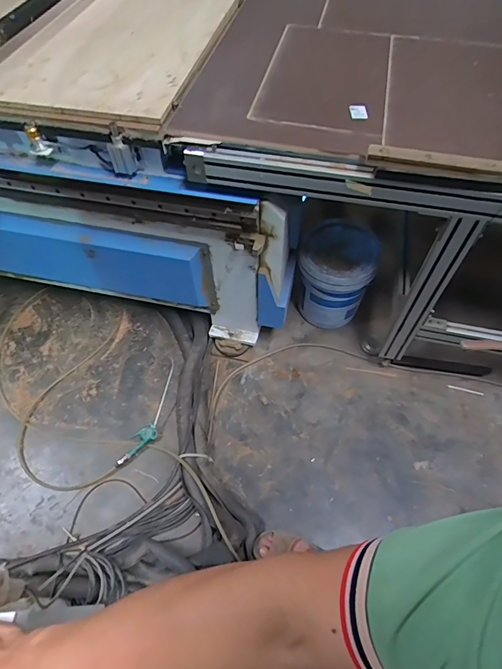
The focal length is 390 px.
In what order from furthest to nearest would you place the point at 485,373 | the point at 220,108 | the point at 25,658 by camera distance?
1. the point at 485,373
2. the point at 220,108
3. the point at 25,658

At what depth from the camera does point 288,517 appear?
1.360 m

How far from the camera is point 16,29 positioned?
1242 mm

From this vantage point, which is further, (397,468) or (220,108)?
(397,468)

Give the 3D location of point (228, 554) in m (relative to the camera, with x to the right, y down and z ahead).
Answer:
(-0.071, 0.688, 1.233)

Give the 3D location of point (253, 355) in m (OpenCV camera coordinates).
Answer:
(0.011, 0.090, 1.689)

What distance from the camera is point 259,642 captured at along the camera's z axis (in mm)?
287

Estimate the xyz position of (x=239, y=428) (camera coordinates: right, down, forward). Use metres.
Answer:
(-0.043, 0.362, 1.521)

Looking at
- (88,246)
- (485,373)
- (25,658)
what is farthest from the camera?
(485,373)

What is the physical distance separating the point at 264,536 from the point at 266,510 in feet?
0.289

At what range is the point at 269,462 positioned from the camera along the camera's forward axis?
57.76 inches

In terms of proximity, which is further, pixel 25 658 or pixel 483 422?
pixel 483 422

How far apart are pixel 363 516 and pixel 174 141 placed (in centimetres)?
132.7

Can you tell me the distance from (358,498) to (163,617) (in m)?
1.233

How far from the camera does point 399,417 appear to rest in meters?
1.543

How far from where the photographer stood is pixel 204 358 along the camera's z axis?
1.654 m

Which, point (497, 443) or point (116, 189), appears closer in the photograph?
point (116, 189)

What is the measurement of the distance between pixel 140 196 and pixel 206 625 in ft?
3.580

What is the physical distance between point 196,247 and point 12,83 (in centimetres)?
69.5

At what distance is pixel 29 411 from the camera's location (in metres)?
1.565

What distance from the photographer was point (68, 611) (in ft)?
3.821

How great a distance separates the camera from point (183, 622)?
0.294 meters

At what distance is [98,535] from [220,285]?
3.114 ft
